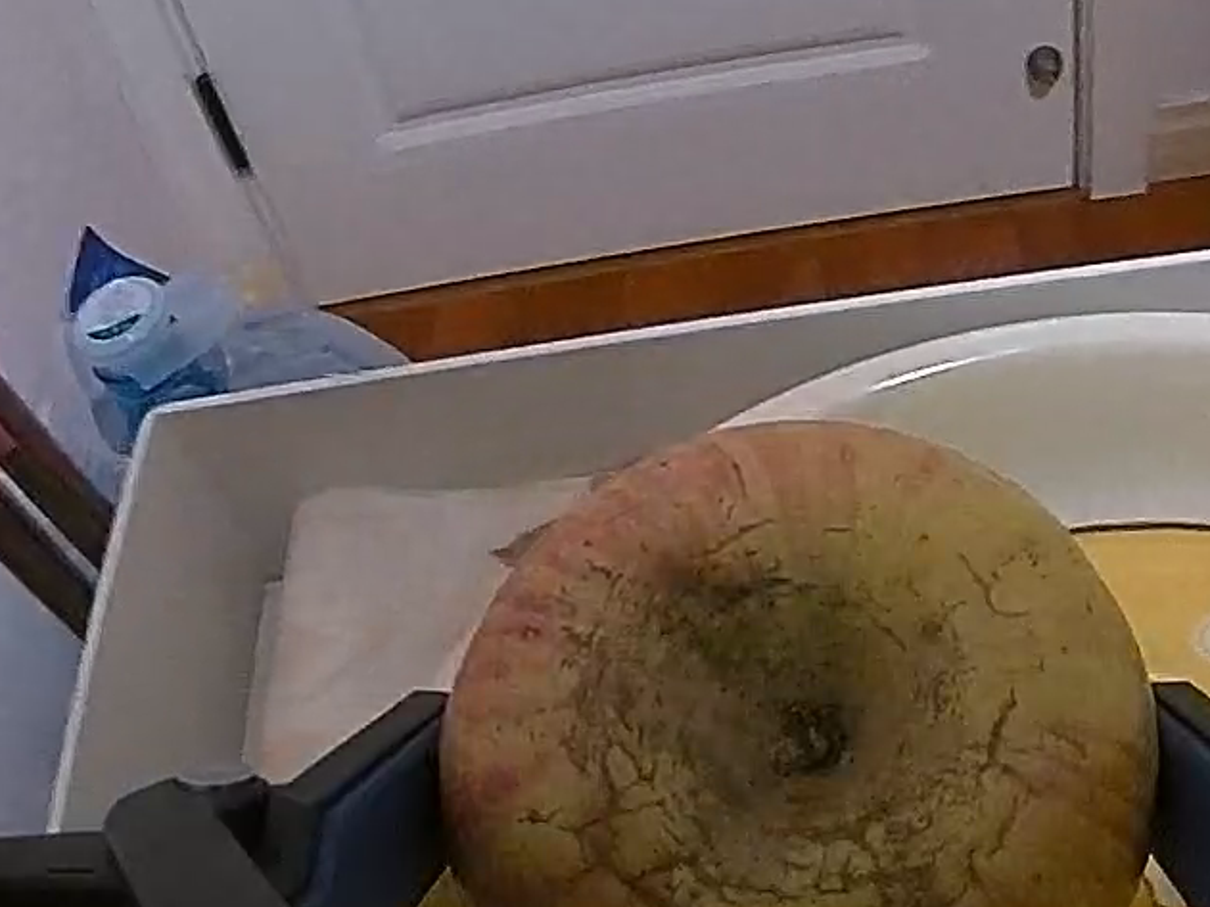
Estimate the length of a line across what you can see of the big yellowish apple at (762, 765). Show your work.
True size: about 6.4 cm
Endpoints: (440, 765), (1155, 765)
Size in pixels = 1155 - 440 = 715 px
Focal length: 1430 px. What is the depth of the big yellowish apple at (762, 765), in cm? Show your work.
Distance = focal length * true size / size in pixels = 1430 * 6.4 / 715 = 12.8 cm
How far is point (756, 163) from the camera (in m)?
1.290
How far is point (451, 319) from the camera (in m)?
1.345
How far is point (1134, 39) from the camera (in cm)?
121.5
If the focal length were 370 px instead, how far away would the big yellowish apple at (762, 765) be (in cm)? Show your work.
Distance = focal length * true size / size in pixels = 370 * 6.4 / 715 = 3.3 cm
